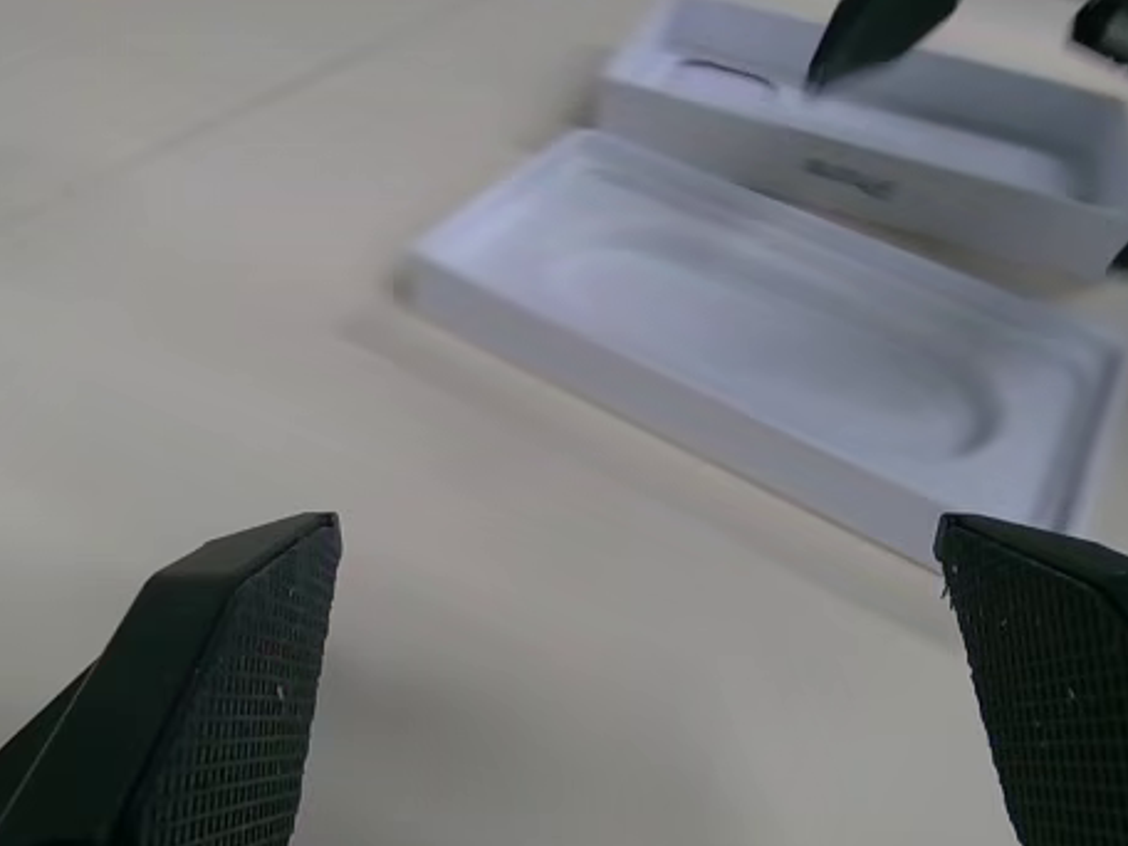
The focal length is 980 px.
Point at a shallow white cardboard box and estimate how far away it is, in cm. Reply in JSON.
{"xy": [852, 372], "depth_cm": 25.9}
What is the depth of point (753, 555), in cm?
21.4
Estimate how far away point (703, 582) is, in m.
0.207
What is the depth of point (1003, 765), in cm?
8.7
